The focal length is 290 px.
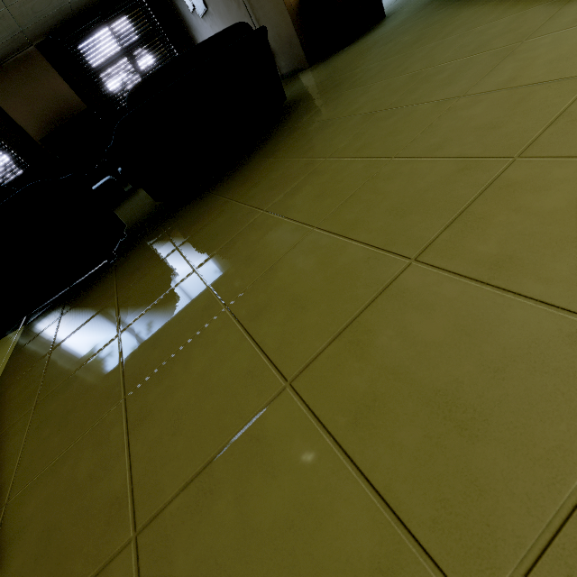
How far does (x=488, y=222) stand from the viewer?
2.63 feet

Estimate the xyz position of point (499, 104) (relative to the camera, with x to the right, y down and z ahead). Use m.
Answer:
(0.86, -0.76, 1.18)

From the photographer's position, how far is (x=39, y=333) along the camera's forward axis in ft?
7.12

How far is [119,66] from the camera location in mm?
6543

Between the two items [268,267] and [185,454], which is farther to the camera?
[268,267]

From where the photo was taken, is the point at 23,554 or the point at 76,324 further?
the point at 76,324

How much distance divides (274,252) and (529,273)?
34.2 inches

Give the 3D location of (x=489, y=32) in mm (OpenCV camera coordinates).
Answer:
(1256, -1599, 1799)

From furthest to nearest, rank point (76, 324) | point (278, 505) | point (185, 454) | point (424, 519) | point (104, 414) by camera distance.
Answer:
1. point (76, 324)
2. point (104, 414)
3. point (185, 454)
4. point (278, 505)
5. point (424, 519)

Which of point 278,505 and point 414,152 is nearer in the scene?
point 278,505

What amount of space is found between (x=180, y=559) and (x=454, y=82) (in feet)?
7.27

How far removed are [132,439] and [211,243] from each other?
1074 mm

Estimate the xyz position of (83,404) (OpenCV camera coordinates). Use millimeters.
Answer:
(-848, 479, 1192)

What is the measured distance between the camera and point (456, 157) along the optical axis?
1.08 metres

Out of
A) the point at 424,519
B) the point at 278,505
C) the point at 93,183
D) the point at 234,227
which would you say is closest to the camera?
the point at 424,519

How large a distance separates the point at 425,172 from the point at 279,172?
1.09 m

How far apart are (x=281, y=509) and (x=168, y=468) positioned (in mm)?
369

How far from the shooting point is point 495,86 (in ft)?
4.27

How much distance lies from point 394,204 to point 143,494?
119cm

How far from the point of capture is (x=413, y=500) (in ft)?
1.59

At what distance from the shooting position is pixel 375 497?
0.51m

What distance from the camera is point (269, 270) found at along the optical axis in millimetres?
1189

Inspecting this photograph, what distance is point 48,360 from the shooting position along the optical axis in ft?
5.62
